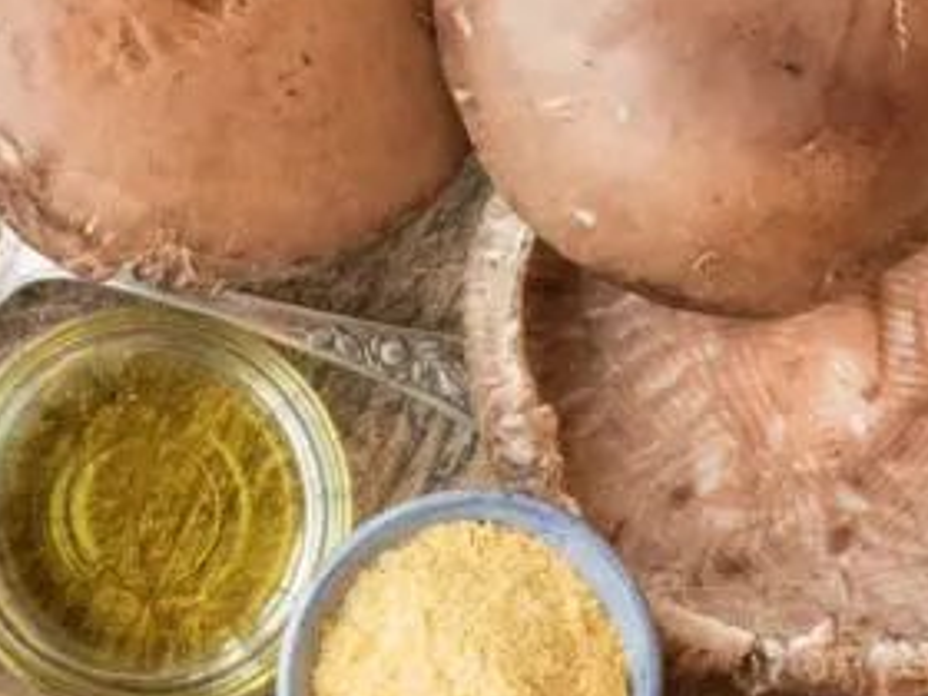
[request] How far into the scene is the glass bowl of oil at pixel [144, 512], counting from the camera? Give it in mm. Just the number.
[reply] 671
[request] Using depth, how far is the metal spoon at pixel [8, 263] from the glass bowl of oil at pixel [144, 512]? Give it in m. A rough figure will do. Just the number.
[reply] 0.05
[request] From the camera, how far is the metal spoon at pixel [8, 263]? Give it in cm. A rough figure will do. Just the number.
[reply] 65
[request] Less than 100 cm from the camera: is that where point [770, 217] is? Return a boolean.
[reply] true
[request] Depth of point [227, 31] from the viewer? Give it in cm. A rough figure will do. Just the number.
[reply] 61
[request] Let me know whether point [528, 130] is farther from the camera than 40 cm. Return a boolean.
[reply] true
